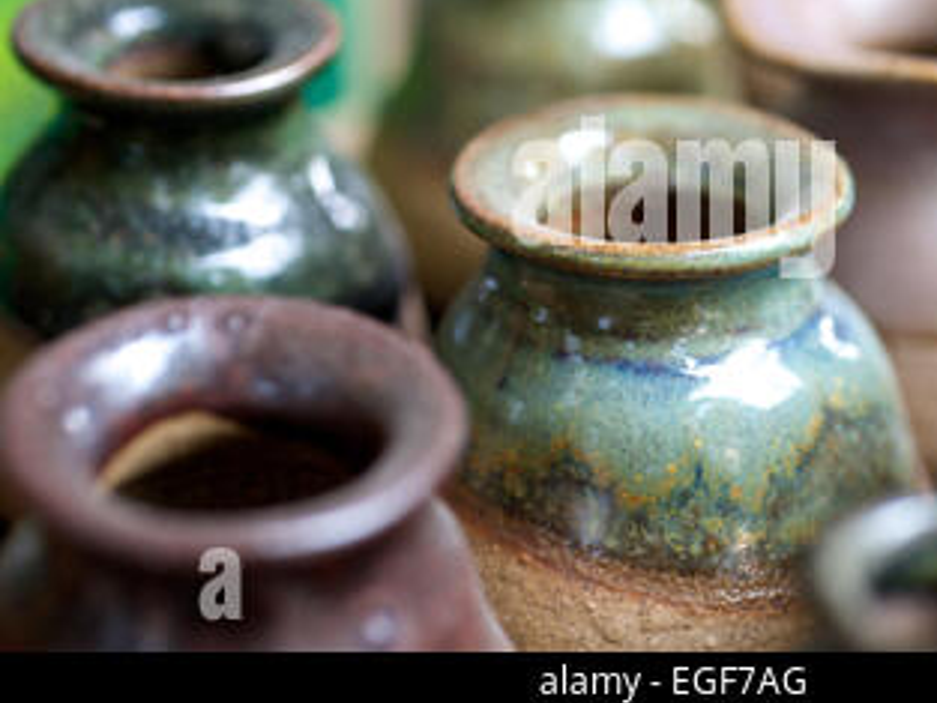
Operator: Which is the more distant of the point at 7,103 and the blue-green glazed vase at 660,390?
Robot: The point at 7,103.
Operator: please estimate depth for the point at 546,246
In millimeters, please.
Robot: About 379 millimeters.
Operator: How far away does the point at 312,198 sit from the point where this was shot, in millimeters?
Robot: About 426 millimeters.
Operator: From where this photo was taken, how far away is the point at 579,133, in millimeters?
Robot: About 415 millimeters.
